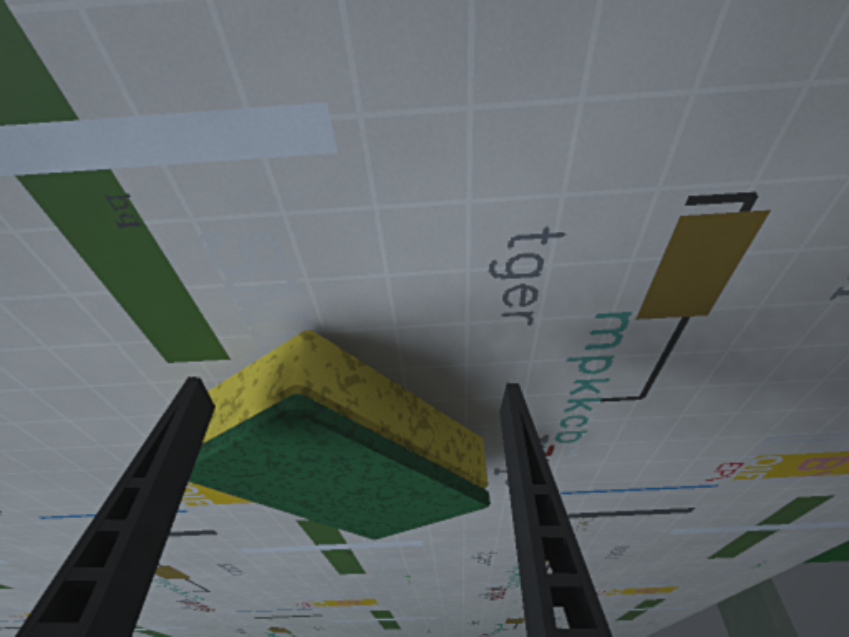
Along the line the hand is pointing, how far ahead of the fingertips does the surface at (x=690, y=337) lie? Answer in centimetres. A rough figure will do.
3 cm
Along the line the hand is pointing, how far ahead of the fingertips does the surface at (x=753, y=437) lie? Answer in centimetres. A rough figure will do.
3 cm
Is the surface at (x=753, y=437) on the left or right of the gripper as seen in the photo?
Right
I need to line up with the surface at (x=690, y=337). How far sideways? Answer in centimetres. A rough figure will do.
10 cm to the right
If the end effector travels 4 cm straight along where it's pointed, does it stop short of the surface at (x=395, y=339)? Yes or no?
No
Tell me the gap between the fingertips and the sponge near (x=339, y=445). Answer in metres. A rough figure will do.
0.02 m
